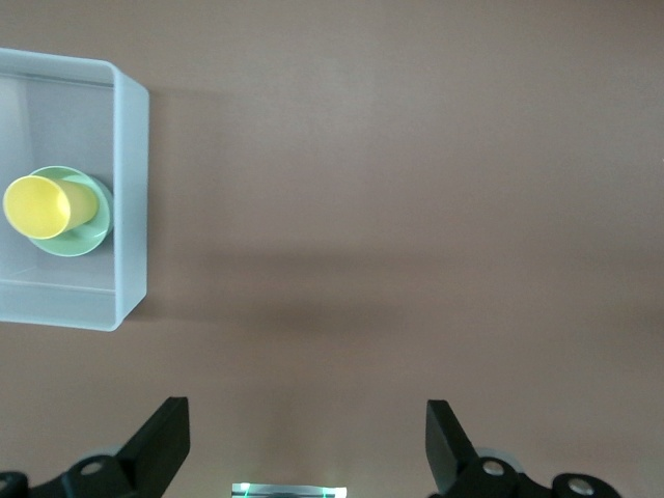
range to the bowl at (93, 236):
57.1 cm
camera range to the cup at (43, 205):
51.3 cm
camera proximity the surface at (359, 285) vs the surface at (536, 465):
the surface at (359, 285)
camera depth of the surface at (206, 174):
57.1 cm
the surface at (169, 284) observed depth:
61.2 cm
